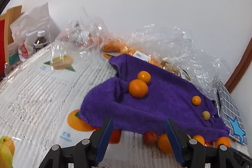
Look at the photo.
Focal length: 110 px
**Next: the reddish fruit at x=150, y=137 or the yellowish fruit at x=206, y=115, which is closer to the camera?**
The reddish fruit.

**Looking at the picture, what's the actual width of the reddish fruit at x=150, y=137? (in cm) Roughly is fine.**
~2 cm.

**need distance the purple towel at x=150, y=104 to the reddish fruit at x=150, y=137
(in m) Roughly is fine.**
~0.09 m.

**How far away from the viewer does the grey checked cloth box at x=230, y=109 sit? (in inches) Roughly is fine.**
~15 in.

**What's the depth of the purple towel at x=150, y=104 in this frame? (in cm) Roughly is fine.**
~23 cm.

